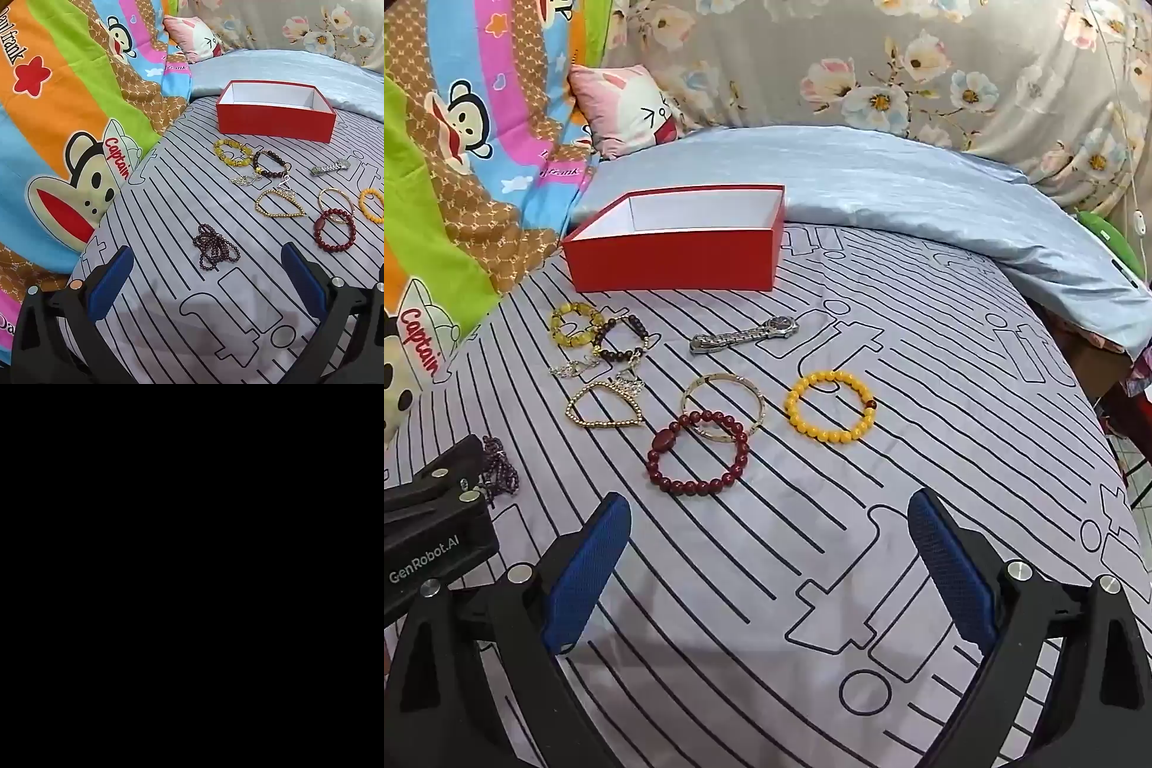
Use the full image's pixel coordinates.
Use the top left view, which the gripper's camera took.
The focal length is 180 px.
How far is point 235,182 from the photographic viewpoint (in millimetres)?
258

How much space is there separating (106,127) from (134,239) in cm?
19.3

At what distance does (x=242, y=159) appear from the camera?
290mm

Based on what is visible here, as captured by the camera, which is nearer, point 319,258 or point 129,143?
point 319,258

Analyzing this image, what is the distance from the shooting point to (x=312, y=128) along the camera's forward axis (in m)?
0.27

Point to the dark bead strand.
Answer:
(215,246)

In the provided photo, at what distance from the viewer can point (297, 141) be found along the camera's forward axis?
0.29 m

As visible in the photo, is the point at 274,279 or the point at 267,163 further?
the point at 267,163

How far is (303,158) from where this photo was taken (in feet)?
0.85

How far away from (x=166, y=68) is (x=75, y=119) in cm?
52.0

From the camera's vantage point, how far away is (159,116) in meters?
0.49

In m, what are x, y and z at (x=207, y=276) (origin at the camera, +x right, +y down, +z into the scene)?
(0.015, 0.092, 0.182)

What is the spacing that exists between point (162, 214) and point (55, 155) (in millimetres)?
178

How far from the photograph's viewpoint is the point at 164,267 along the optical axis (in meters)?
0.20

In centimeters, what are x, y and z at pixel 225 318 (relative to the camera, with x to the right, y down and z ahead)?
(3.0, 12.5, 14.7)

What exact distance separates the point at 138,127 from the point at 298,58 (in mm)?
1014

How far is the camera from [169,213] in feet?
0.82

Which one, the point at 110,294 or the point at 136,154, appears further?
the point at 136,154
